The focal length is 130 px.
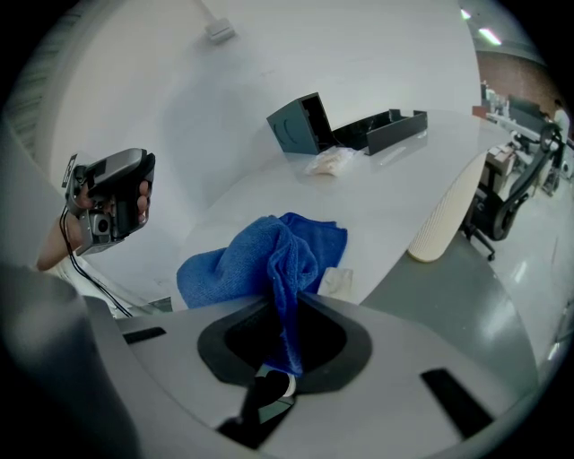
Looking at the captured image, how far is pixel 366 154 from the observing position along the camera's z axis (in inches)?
9.02

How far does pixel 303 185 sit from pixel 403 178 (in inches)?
6.59

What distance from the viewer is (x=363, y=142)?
270 millimetres

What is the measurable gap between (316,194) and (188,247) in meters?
0.357

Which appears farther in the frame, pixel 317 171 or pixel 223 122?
pixel 223 122

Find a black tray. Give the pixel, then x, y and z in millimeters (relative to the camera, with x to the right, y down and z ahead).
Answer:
[389, 129], at (197, -193, 194)

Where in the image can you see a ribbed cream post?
(444,220)

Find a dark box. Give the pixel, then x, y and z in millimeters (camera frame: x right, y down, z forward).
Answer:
(300,122), at (30, -261, 285)

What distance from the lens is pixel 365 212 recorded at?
14.7cm

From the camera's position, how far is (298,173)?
0.301 m

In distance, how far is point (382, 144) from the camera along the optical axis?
0.211 meters

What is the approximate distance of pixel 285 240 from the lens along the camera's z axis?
109 mm

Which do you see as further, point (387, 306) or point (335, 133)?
point (335, 133)

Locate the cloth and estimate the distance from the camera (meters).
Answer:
(259,255), 0.106 meters

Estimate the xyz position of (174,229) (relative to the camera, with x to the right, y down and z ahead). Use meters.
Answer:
(-0.730, 0.015, 0.713)

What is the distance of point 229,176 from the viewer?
0.569 meters

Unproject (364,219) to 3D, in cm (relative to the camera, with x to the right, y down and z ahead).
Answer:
(8.5, -1.0, 14.1)

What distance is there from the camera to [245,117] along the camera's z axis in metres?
0.425

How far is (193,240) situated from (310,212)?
342 mm

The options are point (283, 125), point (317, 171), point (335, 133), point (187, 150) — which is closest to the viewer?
point (317, 171)

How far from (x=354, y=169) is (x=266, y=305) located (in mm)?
237
